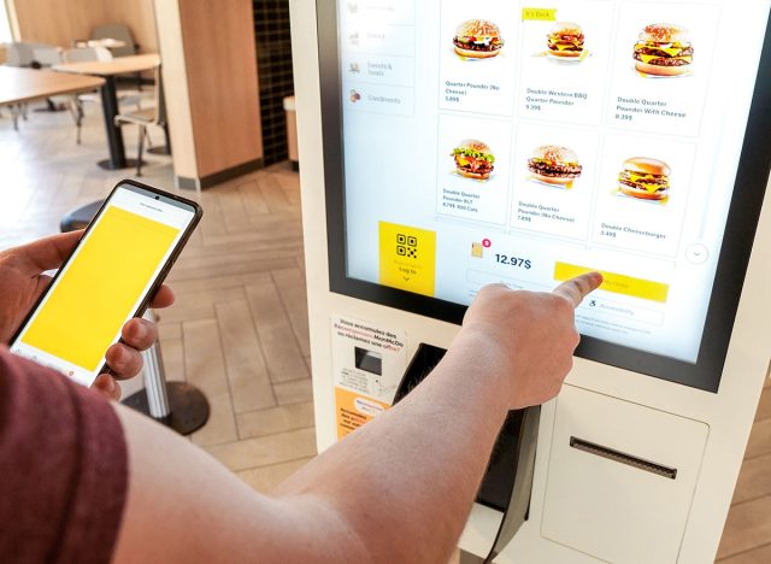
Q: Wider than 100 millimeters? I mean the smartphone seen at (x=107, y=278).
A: No.
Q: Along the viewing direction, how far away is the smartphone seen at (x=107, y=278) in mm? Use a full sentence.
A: The camera depth at the smartphone seen at (x=107, y=278) is 680 millimeters.
